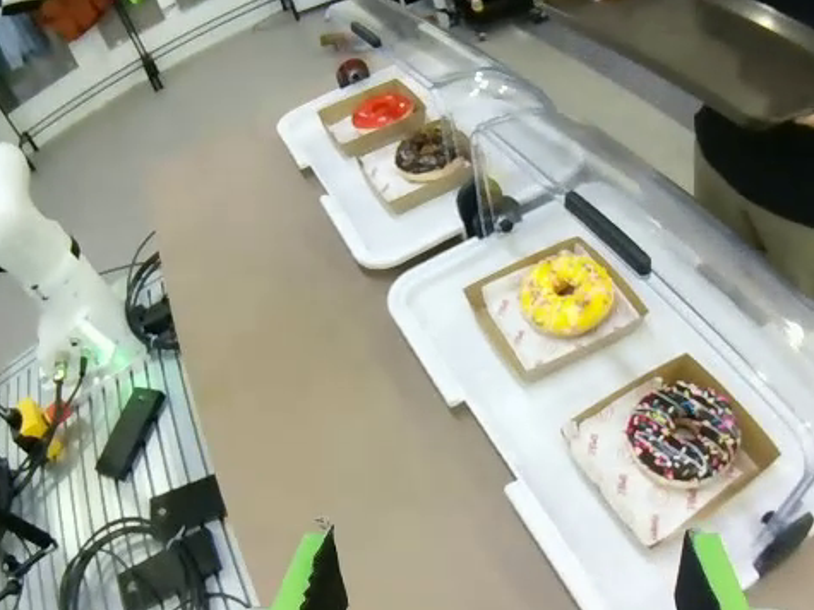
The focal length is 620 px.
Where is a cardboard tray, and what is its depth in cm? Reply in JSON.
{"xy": [609, 338], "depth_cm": 58.9}
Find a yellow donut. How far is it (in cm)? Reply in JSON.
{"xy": [568, 295], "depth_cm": 63.3}
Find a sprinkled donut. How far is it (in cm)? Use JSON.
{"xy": [682, 427], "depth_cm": 50.6}
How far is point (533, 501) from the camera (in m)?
0.50
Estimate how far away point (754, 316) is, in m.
0.36
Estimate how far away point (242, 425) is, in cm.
62.3
